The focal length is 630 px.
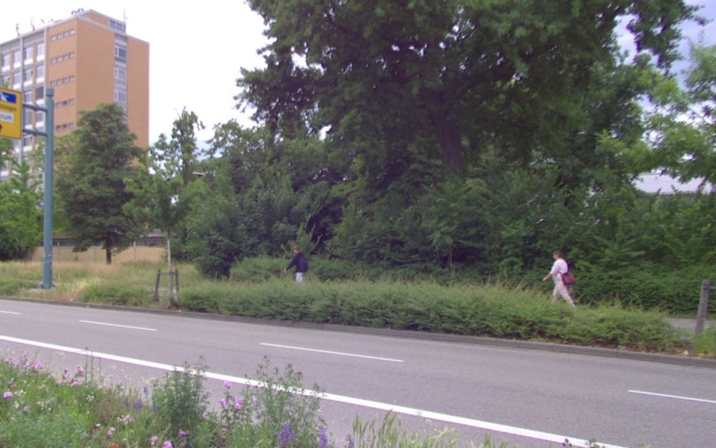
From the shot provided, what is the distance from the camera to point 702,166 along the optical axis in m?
10.8

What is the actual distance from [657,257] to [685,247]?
78 centimetres

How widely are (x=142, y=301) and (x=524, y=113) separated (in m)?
16.1

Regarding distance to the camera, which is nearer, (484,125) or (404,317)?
(404,317)

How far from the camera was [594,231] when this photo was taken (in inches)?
742

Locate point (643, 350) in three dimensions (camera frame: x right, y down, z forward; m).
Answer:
(4.63, 2.04, 11.28)

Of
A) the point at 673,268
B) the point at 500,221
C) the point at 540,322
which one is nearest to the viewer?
the point at 540,322

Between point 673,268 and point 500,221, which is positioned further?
point 500,221

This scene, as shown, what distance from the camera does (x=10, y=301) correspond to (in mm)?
22281

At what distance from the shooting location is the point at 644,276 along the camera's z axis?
1727 cm

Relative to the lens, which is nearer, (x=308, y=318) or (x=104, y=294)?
(x=308, y=318)

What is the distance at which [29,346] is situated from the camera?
32.2 ft

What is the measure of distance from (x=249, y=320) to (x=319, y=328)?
7.21ft

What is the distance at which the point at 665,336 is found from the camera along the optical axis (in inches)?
436

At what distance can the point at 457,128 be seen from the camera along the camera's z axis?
24.1 metres

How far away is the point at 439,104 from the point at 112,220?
76.8 ft

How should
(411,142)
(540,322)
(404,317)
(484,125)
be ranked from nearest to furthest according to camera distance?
(540,322), (404,317), (484,125), (411,142)

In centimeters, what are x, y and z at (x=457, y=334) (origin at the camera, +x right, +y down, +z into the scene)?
(190, 213, 1293)

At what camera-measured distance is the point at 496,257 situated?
763 inches

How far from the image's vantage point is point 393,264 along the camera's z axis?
21968 mm

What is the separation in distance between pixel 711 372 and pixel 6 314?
53.6ft

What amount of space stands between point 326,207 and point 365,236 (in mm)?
13659

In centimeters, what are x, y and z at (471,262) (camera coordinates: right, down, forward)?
(350, 119, 2081)
